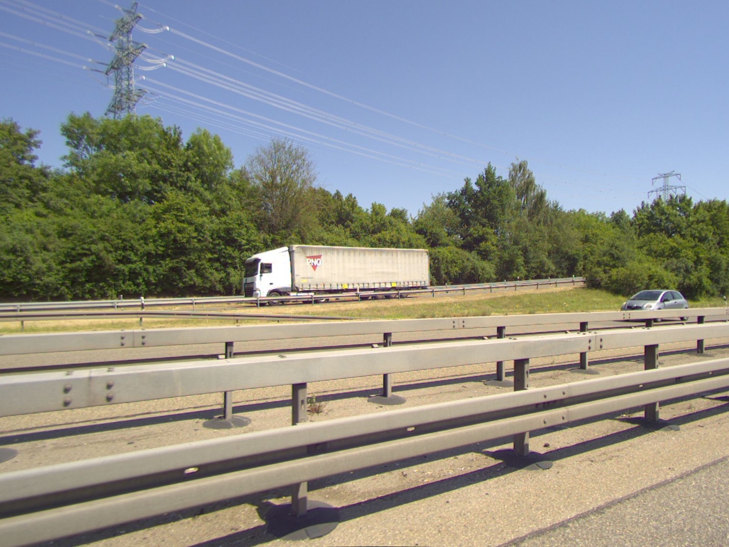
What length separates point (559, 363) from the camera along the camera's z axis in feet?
26.4

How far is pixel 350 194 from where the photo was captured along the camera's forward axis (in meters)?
53.5

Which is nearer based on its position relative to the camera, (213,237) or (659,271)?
(213,237)

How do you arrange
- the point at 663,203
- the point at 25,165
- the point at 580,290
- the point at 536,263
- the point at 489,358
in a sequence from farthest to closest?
the point at 536,263
the point at 663,203
the point at 580,290
the point at 25,165
the point at 489,358

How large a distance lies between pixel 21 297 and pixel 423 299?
25.5m

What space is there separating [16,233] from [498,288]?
39.0m

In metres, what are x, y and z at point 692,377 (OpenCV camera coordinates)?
(3.45, 1.05, 4.57)

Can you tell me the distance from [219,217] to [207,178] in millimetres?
3834

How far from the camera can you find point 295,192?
43.5 metres

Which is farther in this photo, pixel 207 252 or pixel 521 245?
pixel 521 245

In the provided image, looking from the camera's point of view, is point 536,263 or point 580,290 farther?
point 536,263

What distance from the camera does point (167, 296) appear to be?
1270 inches

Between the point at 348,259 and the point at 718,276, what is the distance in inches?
1885

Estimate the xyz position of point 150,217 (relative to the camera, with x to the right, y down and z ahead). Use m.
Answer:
(-16.57, -4.15, 35.53)

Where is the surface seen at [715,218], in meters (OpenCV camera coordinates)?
(47.25, -7.19, 58.58)

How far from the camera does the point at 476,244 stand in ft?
194

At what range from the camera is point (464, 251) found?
55727 mm

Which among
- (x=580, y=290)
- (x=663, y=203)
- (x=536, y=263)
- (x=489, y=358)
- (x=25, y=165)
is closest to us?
(x=489, y=358)

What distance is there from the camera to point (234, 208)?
39.8 metres

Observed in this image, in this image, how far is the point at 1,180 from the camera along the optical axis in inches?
1351

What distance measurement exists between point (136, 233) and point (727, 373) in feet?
122

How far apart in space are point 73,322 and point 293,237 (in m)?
23.1

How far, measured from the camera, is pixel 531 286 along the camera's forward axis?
46501 millimetres
